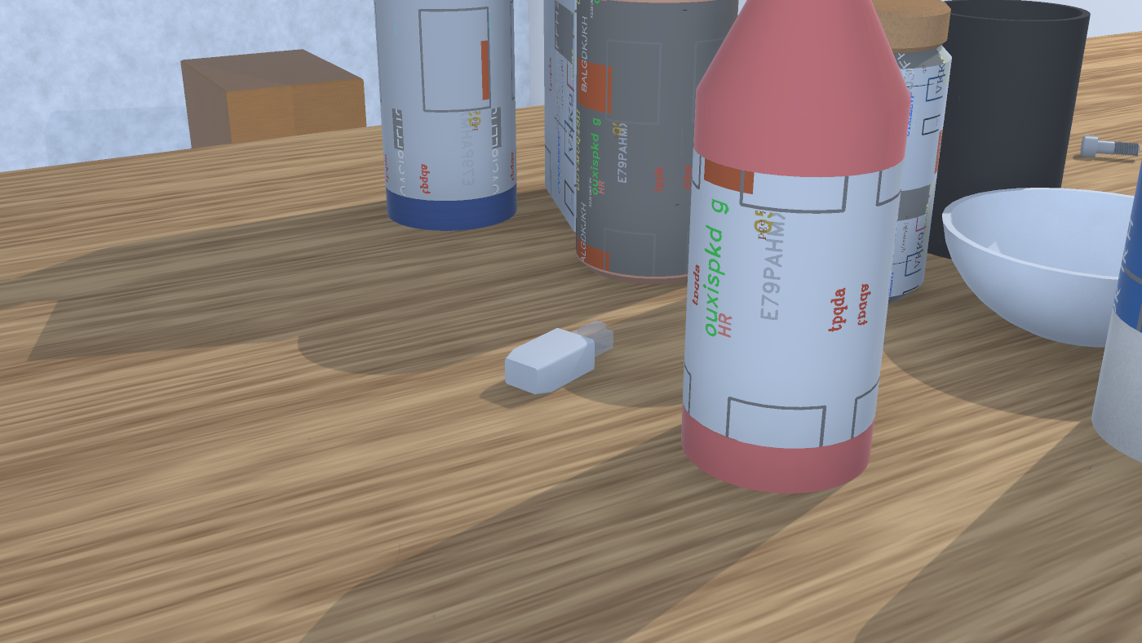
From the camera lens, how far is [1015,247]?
493 millimetres

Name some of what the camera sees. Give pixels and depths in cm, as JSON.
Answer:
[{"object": "plug", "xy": [556, 357], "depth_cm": 40.2}]

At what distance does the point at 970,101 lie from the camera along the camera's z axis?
1.642 feet

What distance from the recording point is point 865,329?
330 mm

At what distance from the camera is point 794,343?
1.065 feet

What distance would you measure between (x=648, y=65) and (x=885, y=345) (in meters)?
0.141

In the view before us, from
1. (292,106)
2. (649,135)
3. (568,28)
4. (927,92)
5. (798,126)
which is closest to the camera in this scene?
(798,126)

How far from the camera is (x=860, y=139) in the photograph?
30.4 centimetres

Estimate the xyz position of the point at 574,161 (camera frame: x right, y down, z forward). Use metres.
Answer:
(0.002, -0.074, 0.547)

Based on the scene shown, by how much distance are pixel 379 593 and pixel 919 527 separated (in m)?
0.149

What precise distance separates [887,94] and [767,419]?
9.5cm

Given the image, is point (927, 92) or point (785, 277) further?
point (927, 92)

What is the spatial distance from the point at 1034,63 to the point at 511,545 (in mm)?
317

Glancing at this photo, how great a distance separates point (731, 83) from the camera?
31.1 centimetres

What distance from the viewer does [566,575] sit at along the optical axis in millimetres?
306

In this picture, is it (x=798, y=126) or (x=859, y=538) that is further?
(x=859, y=538)

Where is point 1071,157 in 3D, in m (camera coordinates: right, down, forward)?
(0.293, -0.096, 0.688)

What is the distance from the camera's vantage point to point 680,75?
1.513 feet
